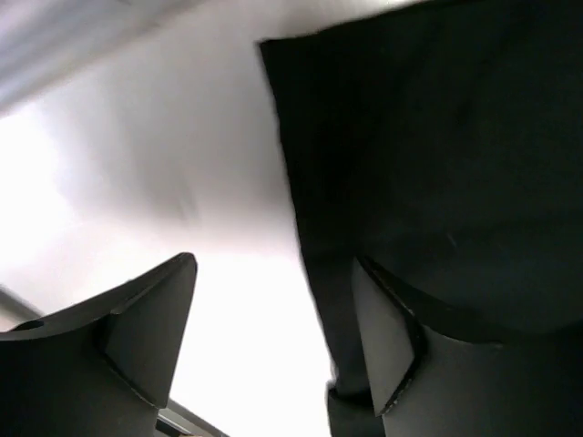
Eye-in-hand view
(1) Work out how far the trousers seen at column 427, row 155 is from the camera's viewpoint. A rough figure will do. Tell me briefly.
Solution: About 13 centimeters.
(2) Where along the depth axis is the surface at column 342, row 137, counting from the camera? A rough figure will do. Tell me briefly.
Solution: Maybe 13 centimeters.
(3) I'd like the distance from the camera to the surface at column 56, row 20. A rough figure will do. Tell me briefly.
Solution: 11 centimeters.
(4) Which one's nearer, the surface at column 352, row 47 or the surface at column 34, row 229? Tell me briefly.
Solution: The surface at column 352, row 47, by the look of it.
